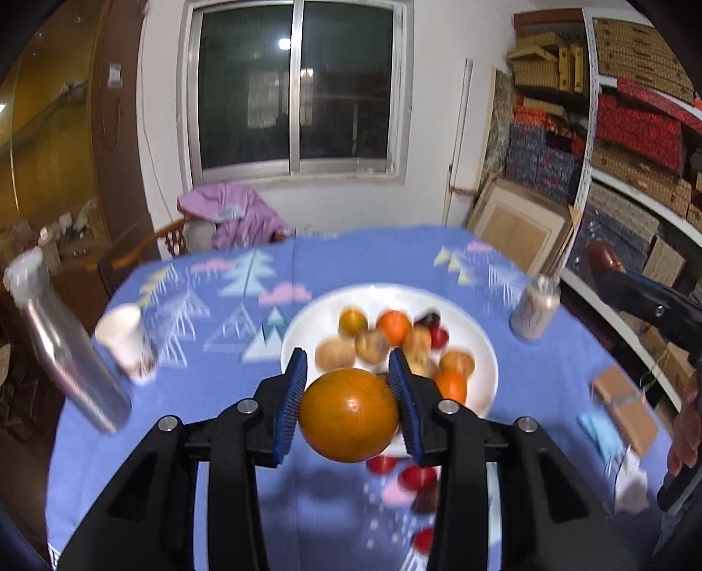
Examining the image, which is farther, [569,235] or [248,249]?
[569,235]

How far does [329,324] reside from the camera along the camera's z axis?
1.195ft

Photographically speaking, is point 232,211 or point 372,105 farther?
point 372,105

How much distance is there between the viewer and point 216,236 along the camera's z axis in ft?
3.37

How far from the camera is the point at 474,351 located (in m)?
0.32

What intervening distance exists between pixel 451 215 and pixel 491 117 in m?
0.69

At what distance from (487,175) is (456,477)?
5.710 ft

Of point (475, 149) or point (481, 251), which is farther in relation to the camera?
point (475, 149)

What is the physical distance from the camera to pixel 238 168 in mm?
1264

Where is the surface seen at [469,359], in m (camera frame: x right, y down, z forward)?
(0.140, 0.081, 0.279)

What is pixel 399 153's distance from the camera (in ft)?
4.45

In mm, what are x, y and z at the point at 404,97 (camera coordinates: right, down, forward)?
(312, -1039, 1168)

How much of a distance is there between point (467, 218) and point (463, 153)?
1.398 ft

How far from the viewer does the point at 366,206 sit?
56.00 inches

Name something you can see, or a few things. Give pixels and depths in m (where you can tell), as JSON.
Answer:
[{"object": "brown box", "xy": [623, 409]}, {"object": "blue tablecloth", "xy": [211, 316], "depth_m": 0.384}, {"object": "blue packet", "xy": [599, 433]}, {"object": "brown fruit", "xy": [603, 259]}, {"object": "paper cup", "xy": [127, 347], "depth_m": 0.236}, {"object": "white plate", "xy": [307, 330], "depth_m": 0.340}]

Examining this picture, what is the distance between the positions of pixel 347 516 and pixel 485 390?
0.20 meters

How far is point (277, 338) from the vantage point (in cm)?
35.9

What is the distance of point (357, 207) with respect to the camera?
1414mm
